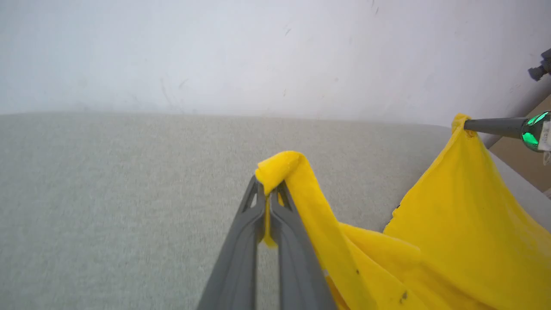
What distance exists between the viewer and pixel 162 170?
24.1cm

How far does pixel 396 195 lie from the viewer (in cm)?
28.5

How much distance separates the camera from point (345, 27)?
433 mm

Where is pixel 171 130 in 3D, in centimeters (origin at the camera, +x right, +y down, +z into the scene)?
(-14.9, -2.9, 30.9)

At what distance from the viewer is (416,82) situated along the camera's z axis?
588 mm

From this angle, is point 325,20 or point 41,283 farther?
point 325,20

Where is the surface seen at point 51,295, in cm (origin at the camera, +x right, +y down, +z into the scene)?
(-15.9, 10.4, 14.0)

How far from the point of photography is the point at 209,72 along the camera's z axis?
0.432 meters

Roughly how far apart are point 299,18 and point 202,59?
0.202 m

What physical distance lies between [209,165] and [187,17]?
27.2 centimetres

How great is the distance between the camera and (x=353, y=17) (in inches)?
16.59

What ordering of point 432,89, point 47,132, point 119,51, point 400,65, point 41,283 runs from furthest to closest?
point 432,89, point 400,65, point 119,51, point 47,132, point 41,283

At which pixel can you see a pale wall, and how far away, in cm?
(258, 51), 42.6 cm

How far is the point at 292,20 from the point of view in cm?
39.9

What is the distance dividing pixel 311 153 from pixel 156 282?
23.6cm

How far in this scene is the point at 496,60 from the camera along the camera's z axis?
606mm

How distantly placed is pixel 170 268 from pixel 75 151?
0.192 m

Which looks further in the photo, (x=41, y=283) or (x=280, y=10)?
(x=280, y=10)
